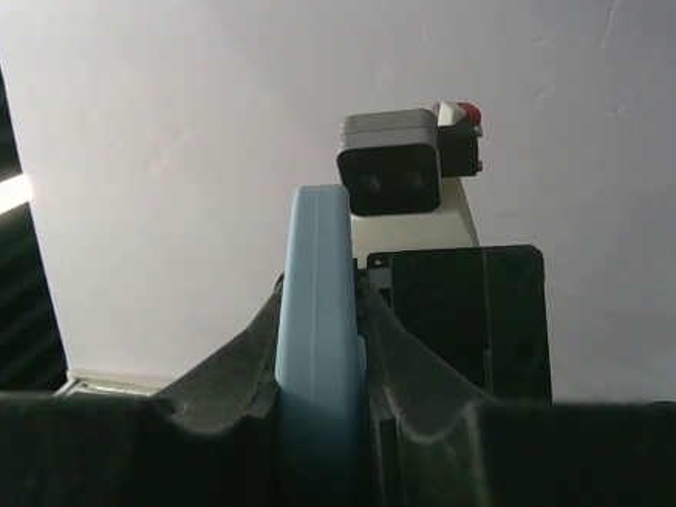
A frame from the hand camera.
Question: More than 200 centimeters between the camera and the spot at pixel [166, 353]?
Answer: no

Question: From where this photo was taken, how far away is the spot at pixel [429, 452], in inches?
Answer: about 1.7 inches

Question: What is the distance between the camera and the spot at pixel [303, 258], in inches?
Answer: about 4.3 inches

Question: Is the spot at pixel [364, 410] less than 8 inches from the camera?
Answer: yes

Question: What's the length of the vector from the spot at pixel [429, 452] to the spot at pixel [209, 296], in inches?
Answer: about 35.1 inches

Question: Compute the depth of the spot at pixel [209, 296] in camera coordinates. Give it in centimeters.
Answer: about 91.3 centimeters

